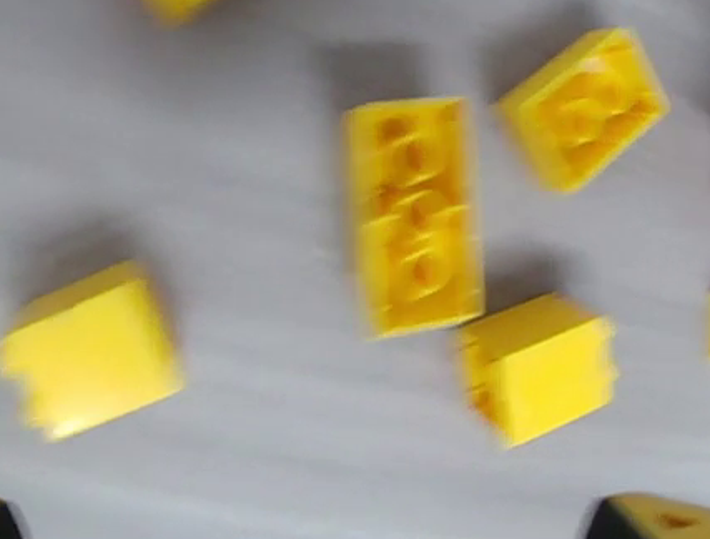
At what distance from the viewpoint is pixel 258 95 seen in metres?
0.20

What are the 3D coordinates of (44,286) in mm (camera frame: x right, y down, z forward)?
(-89, 6, 189)

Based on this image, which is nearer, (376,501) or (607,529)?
(607,529)

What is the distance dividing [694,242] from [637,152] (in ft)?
0.16

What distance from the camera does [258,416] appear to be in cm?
21.6

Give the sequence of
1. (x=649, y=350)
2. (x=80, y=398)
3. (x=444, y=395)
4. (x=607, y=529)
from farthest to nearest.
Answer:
(x=649, y=350) > (x=444, y=395) > (x=80, y=398) > (x=607, y=529)

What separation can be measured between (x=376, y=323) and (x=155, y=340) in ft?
0.20

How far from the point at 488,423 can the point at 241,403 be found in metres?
0.08

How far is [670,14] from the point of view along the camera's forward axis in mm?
232

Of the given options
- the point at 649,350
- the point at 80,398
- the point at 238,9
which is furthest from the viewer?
the point at 649,350

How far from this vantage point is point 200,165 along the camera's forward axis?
19.5cm

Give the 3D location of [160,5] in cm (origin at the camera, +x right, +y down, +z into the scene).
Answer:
(-5.4, -7.4, 18.2)

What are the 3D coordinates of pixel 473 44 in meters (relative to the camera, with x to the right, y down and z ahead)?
(0.038, -0.070, 0.211)

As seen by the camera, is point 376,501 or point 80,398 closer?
point 80,398

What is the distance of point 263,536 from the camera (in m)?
0.23

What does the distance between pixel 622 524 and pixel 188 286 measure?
14.6 centimetres

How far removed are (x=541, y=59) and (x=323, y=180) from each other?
0.09 meters

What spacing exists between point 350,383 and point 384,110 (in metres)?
0.09

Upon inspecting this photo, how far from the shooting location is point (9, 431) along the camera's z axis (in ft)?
0.64

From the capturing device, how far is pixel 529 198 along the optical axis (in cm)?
22.8

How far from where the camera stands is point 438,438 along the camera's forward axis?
0.24m

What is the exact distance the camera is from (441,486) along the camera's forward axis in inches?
9.51

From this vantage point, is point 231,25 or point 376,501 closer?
point 231,25
